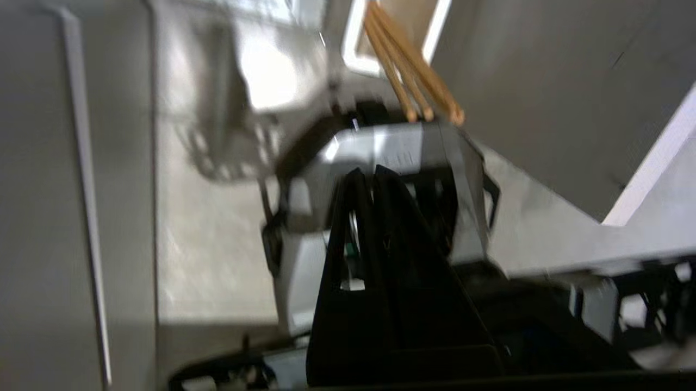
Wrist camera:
Query: Which would the camera see as farther away: pixel [599, 61] or pixel [542, 156]?
Result: Pixel [542, 156]
Query: Pixel [664, 46] or pixel [567, 100], which one's closer?
Result: Pixel [664, 46]
Query: is pixel [592, 74] further away than 90 mm from cam
Result: Yes
Query: So how far away from us is pixel [658, 114] in this picture? Use millimeters.
Result: 179 mm
Query: Please verify whether the lens is less than 130 mm from pixel [645, 67].
Result: No
Query: What's the length of the vector from pixel [658, 114] to pixel [645, 67]? Use millimeters.
Result: 28 mm
